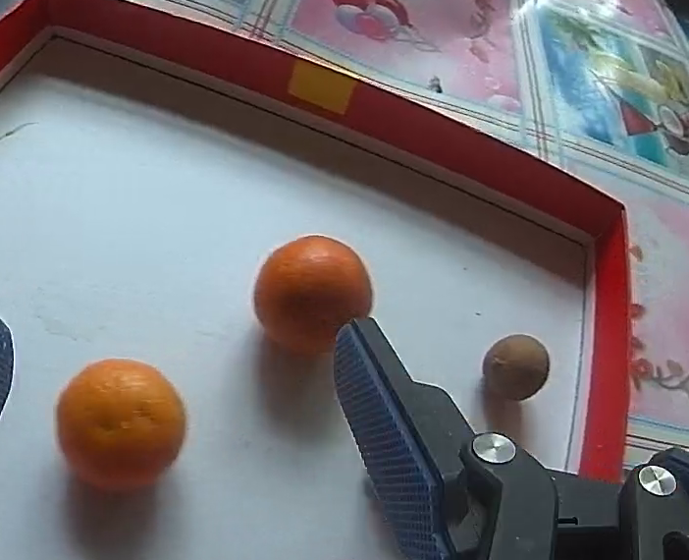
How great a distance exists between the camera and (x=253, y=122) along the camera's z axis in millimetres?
232

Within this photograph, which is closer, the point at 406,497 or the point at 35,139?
the point at 406,497

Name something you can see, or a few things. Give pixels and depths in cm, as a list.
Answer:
- red-rimmed tray [607, 318]: 21.7 cm

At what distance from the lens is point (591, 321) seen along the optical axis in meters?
0.226

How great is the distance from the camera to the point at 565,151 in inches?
11.25

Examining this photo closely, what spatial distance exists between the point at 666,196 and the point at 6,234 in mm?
309

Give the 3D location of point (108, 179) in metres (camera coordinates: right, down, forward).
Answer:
(-0.083, -0.035, 0.199)

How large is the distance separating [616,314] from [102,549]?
0.609ft

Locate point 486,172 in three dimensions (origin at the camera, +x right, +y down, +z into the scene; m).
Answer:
(0.058, -0.041, 0.237)

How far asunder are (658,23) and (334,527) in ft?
1.408

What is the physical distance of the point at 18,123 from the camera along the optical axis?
0.655 feet

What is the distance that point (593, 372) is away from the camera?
211 millimetres

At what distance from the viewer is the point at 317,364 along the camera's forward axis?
18.9cm

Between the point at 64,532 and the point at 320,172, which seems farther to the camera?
the point at 320,172

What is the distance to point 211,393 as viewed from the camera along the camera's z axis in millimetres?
174

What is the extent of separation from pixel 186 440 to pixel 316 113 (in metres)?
0.135

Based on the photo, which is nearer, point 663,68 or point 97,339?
point 97,339

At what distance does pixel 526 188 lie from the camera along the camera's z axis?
23.7cm
